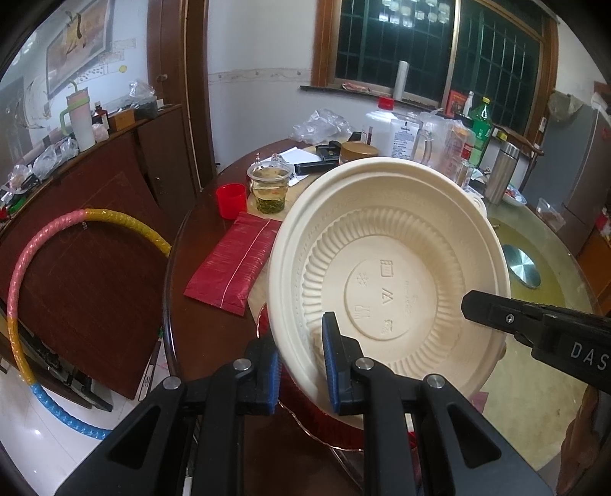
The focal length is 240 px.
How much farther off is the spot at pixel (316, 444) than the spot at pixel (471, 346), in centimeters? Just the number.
5.4

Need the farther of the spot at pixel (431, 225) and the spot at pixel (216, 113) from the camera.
spot at pixel (216, 113)

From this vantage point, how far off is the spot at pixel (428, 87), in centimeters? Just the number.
117.1

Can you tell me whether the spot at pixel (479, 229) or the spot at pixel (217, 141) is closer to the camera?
spot at pixel (479, 229)

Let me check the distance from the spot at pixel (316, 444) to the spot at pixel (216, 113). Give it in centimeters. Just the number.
191.1

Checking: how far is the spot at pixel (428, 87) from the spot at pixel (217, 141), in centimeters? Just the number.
165.4

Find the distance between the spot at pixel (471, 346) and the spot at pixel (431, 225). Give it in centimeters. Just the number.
8.6

